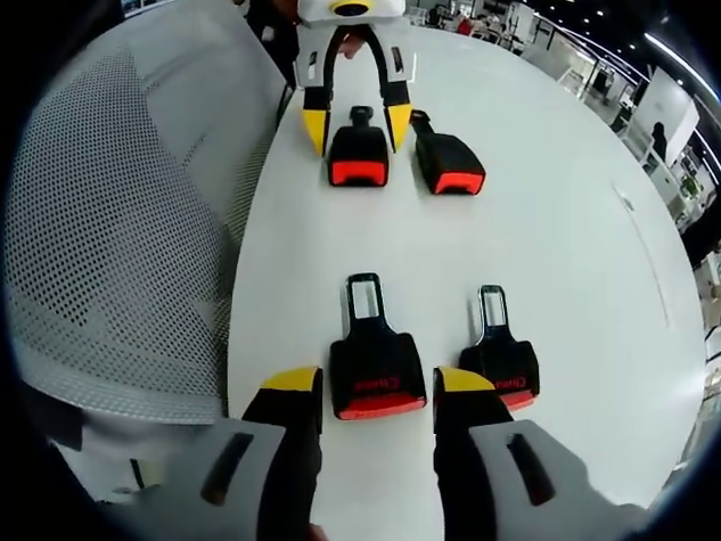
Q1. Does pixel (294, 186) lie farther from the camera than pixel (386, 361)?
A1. Yes.

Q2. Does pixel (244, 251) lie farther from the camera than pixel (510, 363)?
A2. Yes.

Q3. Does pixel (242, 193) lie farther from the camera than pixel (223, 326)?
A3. Yes.

